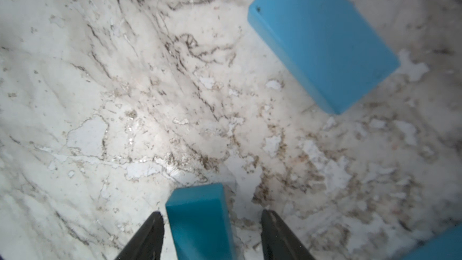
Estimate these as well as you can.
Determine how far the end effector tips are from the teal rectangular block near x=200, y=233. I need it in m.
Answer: roughly 0.007 m
